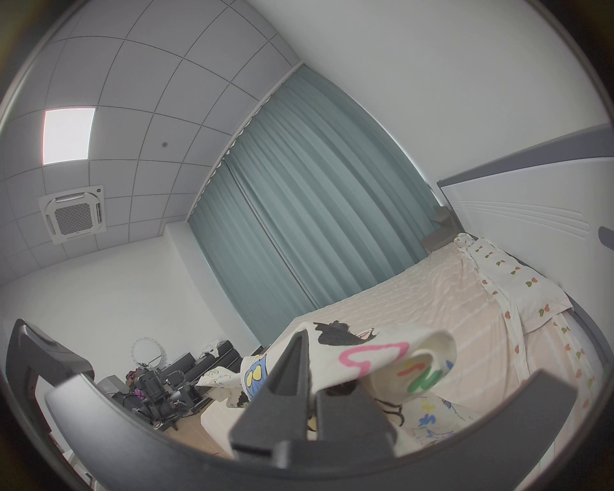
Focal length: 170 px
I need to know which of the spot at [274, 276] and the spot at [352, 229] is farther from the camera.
The spot at [274, 276]
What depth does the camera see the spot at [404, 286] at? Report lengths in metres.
1.02 m
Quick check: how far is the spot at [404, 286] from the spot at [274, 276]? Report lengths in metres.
1.61 m
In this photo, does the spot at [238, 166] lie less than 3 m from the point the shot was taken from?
Yes
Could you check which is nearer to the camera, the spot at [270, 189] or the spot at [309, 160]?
The spot at [309, 160]
